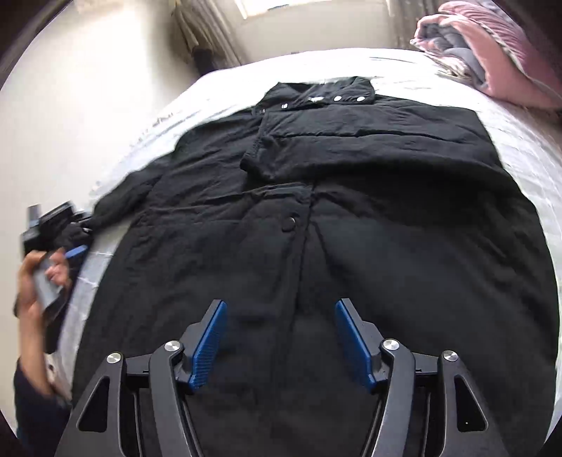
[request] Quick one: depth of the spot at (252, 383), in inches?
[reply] Approx. 5.3 inches
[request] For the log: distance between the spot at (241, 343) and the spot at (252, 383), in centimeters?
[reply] Approx. 3.3 centimeters
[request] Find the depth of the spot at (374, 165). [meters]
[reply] Approx. 0.191 meters
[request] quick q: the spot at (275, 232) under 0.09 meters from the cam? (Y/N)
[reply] N
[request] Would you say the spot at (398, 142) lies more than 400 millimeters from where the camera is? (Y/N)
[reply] N
